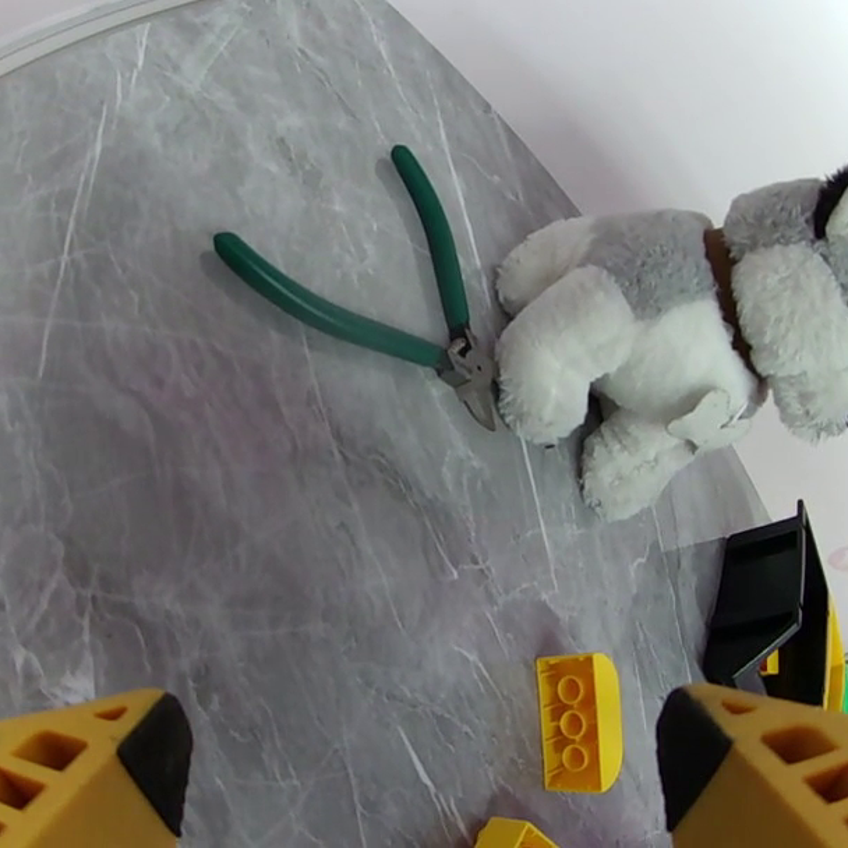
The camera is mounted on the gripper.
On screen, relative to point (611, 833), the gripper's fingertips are higher.
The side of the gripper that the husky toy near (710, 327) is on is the right.
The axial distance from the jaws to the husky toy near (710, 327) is 17 cm.
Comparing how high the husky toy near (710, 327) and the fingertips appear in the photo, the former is higher.
